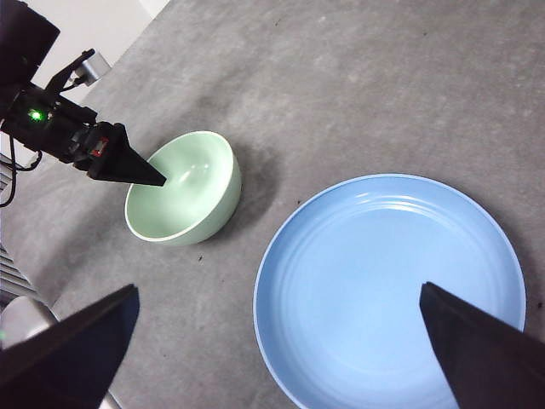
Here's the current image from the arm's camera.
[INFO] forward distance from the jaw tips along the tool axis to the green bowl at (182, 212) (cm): 32
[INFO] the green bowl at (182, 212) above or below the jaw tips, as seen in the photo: above
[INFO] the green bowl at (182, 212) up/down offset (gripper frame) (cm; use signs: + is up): -10
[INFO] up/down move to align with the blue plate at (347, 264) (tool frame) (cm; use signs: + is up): -10
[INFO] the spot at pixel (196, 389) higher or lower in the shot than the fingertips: lower
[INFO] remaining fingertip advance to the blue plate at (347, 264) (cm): 18
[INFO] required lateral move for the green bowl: left
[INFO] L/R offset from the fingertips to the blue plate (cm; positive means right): 6
